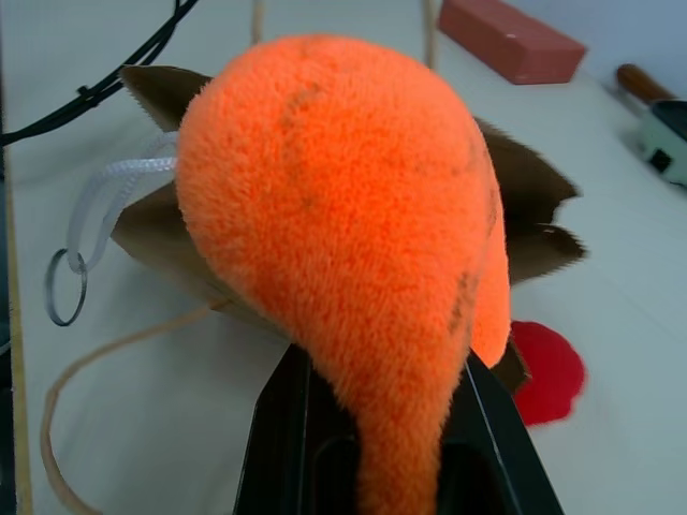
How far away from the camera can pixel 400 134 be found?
65 millimetres

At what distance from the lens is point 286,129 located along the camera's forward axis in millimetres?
63

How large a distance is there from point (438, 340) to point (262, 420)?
0.087 ft

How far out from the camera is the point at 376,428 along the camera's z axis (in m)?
0.056

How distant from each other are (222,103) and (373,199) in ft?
0.094

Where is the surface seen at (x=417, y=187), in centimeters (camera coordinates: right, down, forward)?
(1.2, -1.0, 6.3)

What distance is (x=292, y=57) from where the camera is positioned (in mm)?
68

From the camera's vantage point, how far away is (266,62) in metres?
0.068

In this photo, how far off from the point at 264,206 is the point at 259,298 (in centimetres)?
1.4

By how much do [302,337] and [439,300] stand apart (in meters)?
0.021

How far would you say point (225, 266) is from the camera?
0.066 meters

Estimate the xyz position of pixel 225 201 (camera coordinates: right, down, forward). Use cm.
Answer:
(-1.7, -0.8, 6.4)

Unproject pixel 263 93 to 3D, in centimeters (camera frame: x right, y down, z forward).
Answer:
(-1.1, -2.5, 6.5)

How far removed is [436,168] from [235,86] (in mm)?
34

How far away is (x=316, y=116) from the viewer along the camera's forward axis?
64 millimetres

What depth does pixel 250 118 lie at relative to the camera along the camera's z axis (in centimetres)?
6.5

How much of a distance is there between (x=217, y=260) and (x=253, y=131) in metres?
0.021

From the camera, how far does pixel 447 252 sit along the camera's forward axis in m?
0.061
